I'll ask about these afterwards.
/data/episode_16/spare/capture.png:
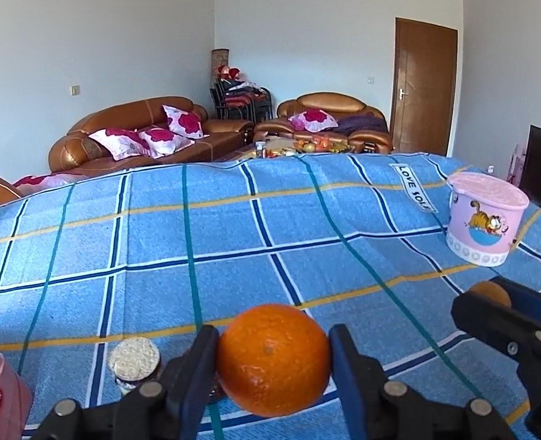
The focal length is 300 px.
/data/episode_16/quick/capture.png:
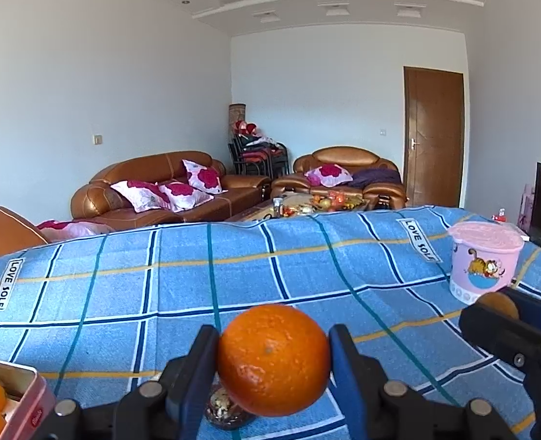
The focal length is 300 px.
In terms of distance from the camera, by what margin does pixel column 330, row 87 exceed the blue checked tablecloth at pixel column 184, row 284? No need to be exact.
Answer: around 3.6 meters
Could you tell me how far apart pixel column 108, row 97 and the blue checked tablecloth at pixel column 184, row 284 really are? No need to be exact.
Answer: around 2.9 meters
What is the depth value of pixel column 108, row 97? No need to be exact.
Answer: around 2.4 meters
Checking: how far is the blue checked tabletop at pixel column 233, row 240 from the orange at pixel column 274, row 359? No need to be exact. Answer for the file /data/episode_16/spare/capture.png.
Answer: around 0.2 meters
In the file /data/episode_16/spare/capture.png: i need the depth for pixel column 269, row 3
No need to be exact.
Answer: around 3.5 meters
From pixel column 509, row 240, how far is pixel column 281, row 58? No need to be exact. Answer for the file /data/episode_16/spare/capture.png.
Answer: around 4.2 meters
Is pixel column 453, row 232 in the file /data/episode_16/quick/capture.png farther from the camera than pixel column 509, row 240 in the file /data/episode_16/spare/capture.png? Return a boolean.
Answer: true
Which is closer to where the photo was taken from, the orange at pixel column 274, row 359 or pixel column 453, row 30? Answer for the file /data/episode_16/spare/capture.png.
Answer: the orange at pixel column 274, row 359
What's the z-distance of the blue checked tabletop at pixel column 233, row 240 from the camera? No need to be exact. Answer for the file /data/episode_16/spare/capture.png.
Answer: around 0.3 meters
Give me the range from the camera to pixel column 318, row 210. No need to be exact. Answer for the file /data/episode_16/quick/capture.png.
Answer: around 2.0 meters
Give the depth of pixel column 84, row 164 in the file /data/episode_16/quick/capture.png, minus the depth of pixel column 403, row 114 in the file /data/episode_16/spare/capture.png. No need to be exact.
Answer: -1.4 meters
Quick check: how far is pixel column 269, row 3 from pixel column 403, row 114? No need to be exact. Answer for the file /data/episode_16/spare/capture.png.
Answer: around 2.5 meters
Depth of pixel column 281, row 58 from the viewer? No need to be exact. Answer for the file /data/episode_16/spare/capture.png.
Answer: around 3.8 meters
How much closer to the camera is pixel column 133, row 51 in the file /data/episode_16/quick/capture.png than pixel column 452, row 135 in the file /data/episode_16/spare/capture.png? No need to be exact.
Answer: 1.0 meters
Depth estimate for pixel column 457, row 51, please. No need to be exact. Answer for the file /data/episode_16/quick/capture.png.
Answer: around 3.2 meters
